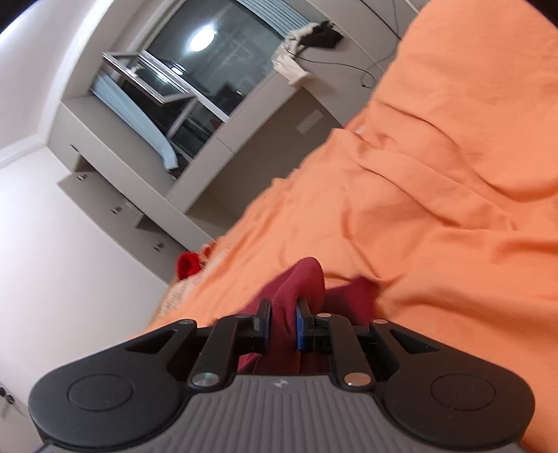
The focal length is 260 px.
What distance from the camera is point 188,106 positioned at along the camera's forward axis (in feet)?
7.014

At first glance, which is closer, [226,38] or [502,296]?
[502,296]

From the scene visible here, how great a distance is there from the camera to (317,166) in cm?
58.1

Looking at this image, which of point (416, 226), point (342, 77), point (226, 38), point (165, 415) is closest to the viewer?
point (165, 415)

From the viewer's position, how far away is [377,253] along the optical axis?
0.268 m

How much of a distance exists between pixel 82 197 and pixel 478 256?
269.4cm

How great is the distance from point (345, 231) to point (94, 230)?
231.9 cm

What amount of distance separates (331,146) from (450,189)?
0.367m

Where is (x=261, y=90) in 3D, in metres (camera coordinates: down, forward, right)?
(-1.014, 1.491, -0.142)

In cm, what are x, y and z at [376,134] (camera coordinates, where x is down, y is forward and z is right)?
(-18.9, 39.8, 16.1)

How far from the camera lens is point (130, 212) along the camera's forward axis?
2.239 meters

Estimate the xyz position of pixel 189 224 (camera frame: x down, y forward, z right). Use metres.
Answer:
(-0.168, 2.099, -0.789)

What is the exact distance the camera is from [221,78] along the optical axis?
212.0 centimetres

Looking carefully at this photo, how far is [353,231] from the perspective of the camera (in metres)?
0.306

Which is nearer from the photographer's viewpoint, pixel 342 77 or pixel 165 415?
pixel 165 415

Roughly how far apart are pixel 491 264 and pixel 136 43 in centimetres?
291.9

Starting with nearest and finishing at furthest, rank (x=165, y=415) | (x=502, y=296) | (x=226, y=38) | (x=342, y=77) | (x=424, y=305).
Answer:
(x=165, y=415)
(x=502, y=296)
(x=424, y=305)
(x=342, y=77)
(x=226, y=38)

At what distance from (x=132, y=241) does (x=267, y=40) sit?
2.300 meters

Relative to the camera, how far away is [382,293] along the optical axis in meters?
0.231

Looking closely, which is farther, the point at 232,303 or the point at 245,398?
the point at 232,303

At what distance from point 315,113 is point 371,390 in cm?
228.9

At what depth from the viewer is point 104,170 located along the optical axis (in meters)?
1.855

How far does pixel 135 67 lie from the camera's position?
1.542 metres
